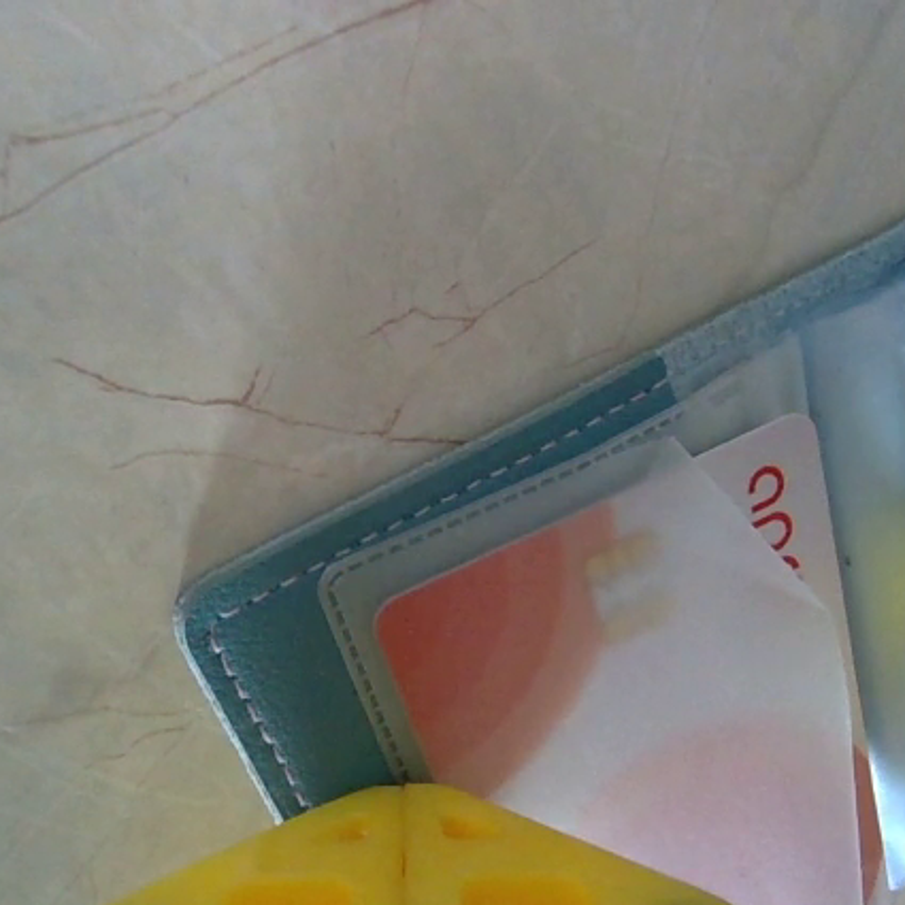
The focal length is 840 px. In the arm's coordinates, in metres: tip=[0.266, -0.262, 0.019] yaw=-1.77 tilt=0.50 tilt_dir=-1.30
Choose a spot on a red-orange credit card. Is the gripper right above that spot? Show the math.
Red-orange credit card: at (580, 682)
Where the gripper would land: (390, 813)
Error right in the picture ≈ 0.018 m
Error up in the picture ≈ 0.016 m
Picture right, in the arm's axes = (cos(yaw), sin(yaw)) = (cos(-1.77), sin(-1.77)) = (-0.198, -0.980)
Picture up, in the arm's axes = (-sin(yaw), cos(yaw)) = (0.980, -0.198)
Move = error right · picture right + error up · picture up = 0.018 · (-0.198, -0.980) + 0.016 · (0.980, -0.198) = (0.012, -0.021) m
Goal = tip + move = (0.266, -0.262) + (0.012, -0.021) = (0.278, -0.283) m
Distance to move = √(0.012² + (-0.021)²) = 0.024 m
Lined up (within 0.02 m)? 0.024 ≥ 0.02, so no
